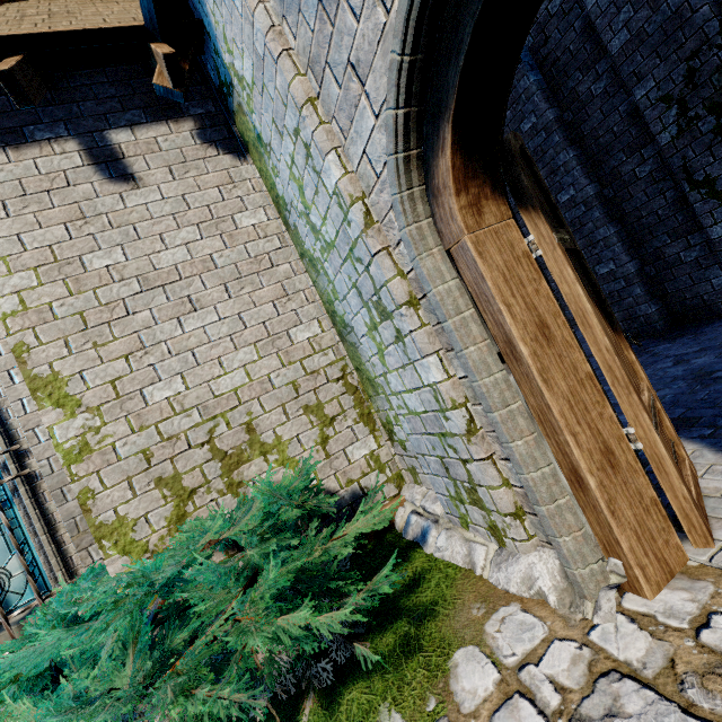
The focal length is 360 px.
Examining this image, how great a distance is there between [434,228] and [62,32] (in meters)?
4.40

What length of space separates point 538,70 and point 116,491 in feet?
29.0

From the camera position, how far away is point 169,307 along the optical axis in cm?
387

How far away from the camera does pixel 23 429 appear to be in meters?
5.36

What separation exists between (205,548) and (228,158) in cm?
423

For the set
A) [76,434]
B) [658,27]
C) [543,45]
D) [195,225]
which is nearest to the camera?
[76,434]

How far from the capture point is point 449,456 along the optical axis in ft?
8.61

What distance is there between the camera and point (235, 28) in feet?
9.21

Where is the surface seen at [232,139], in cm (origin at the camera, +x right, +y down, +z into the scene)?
(-158, -273, 444)

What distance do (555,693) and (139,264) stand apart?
4.67 metres

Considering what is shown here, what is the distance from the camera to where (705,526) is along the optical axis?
6.19 feet

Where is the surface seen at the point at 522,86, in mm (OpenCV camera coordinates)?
(2871, -4872, 6402)

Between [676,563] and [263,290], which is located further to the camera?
[263,290]

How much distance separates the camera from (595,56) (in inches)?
220

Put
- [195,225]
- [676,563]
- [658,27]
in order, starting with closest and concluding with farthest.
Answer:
[676,563] < [195,225] < [658,27]

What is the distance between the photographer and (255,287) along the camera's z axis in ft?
13.7

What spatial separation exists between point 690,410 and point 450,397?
266 cm

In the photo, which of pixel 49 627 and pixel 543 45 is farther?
pixel 543 45

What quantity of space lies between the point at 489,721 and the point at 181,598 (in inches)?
116

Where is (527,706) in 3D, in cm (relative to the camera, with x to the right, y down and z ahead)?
(74, 154, 161)

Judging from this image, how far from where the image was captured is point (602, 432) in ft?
6.21

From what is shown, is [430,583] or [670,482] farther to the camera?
[430,583]

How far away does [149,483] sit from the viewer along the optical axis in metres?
3.52
